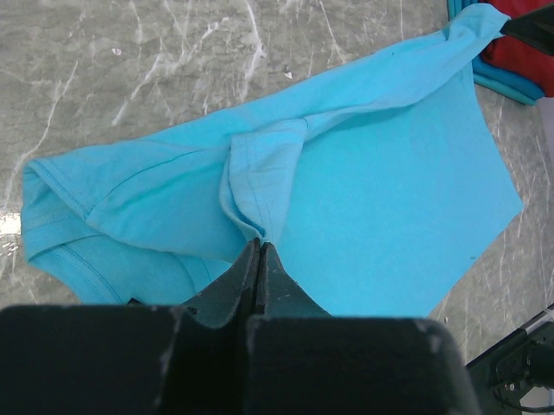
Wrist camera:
Which lies at the greater depth: the spot at (54, 15) or the spot at (497, 116)?
The spot at (497, 116)

farther from camera: the spot at (160, 239) or the spot at (370, 51)?
The spot at (370, 51)

Is it more than 20 centimetres from the camera to the spot at (139, 189)? Yes or no?
Yes

For this image, determine the depth of the spot at (254, 103).
34.3 centimetres

The spot at (35, 191) is how far from the camera?
24.9 centimetres

Next, the distance between the spot at (497, 116) and the spot at (160, 239).
61.0 centimetres

How far off is the spot at (54, 15) from the spot at (254, 103)?
18.0 centimetres

